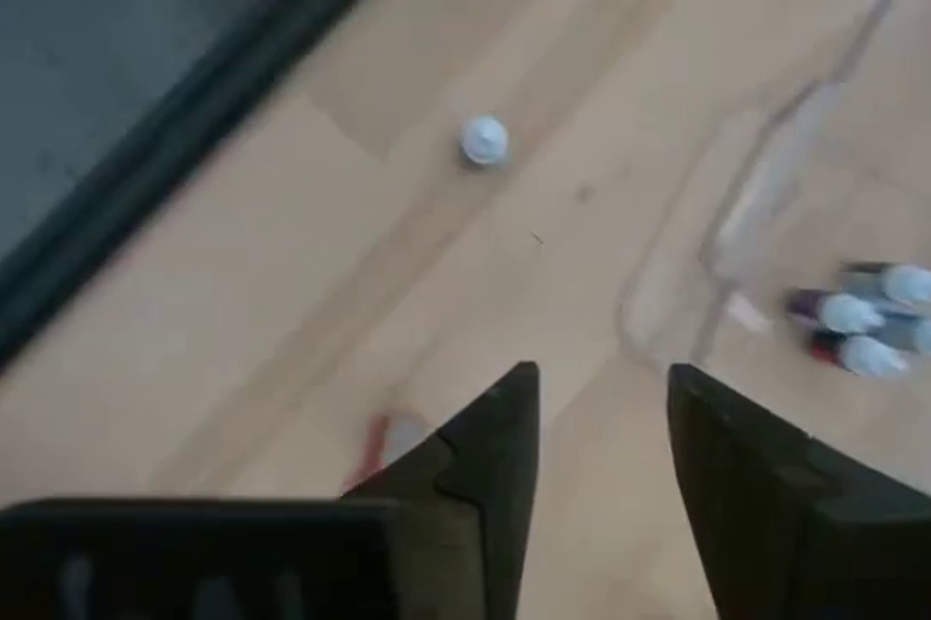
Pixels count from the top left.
Query: How far does the small white-capped bottle located at 892,283 lie from the point of view of this shot?
Result: ~26.5 centimeters
Query: Test item: indicate whether the small white-capped bottle located at 892,283 is located left or right of the gripper.
Result: right
